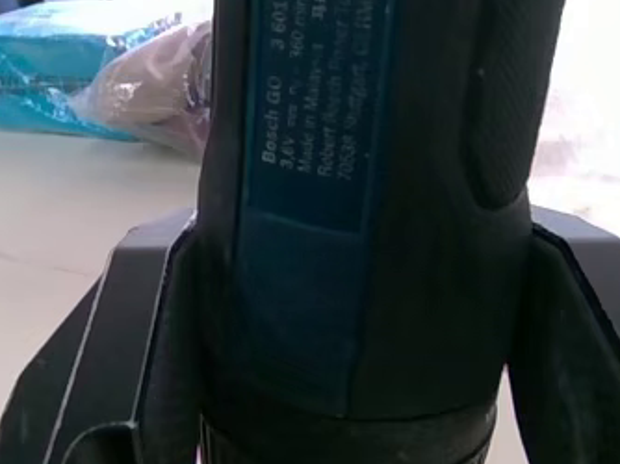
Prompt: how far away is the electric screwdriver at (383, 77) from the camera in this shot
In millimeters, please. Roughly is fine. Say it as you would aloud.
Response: sixty-three millimetres

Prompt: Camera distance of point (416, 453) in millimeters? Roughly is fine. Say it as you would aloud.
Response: eighty millimetres

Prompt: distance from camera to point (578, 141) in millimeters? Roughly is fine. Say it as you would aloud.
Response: four hundred twenty-eight millimetres

